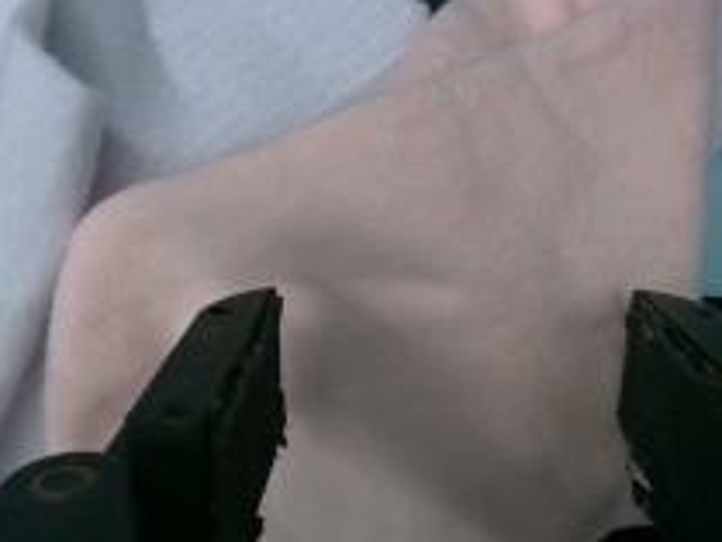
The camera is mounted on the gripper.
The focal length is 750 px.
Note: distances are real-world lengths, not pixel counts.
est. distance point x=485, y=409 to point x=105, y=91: 8.0 centimetres
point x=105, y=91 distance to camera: 12.6 centimetres
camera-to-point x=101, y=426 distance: 12.2 centimetres
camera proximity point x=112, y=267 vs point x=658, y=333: point x=658, y=333
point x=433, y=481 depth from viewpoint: 11.1 centimetres
